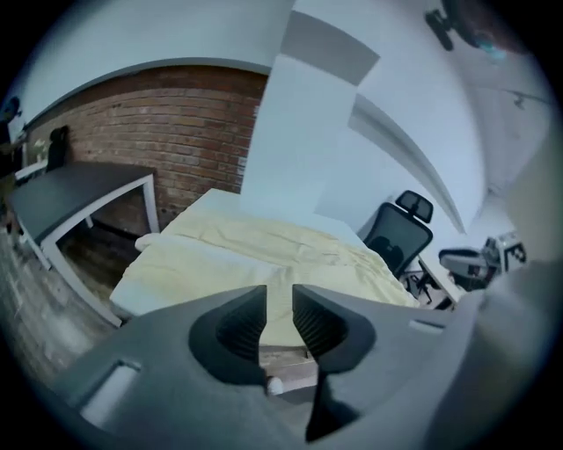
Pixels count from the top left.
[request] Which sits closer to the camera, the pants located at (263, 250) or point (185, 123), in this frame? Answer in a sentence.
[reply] The closer one is the pants located at (263, 250).
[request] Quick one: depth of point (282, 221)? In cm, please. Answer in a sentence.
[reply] Point (282, 221) sits about 55.4 centimetres away.
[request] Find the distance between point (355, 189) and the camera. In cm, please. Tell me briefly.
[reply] Roughly 92.0 centimetres from the viewpoint.
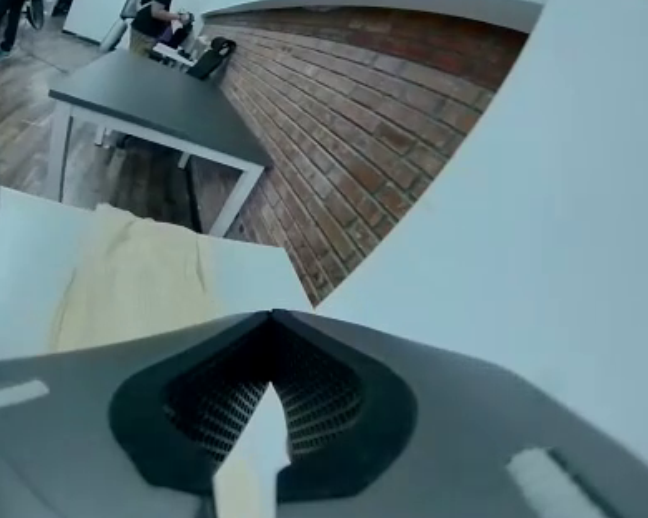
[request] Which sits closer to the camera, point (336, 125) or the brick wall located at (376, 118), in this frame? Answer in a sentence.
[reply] The closer one is the brick wall located at (376, 118).
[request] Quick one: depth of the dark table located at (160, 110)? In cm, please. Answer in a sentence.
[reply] The dark table located at (160, 110) sits about 65.5 centimetres away.
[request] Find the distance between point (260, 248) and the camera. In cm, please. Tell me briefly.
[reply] Roughly 49.0 centimetres from the viewpoint.
